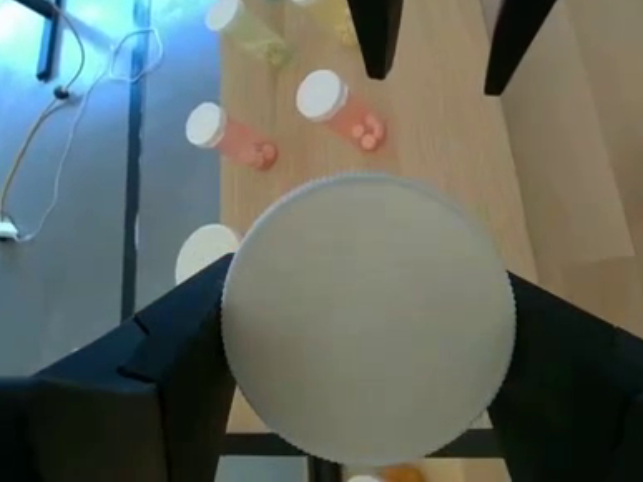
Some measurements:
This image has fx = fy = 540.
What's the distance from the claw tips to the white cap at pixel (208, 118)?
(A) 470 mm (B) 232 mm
B

